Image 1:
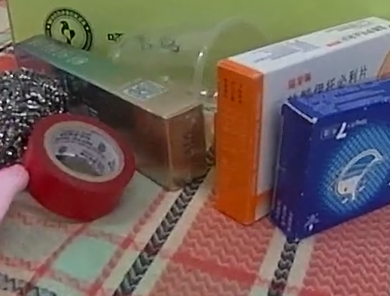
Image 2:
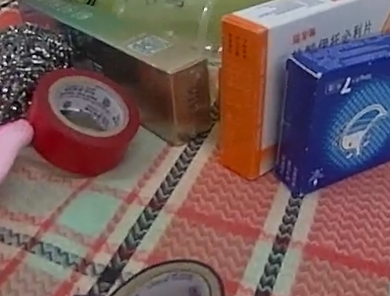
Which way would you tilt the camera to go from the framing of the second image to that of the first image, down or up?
up
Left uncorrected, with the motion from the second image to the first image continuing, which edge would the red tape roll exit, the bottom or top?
bottom
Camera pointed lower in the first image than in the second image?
no
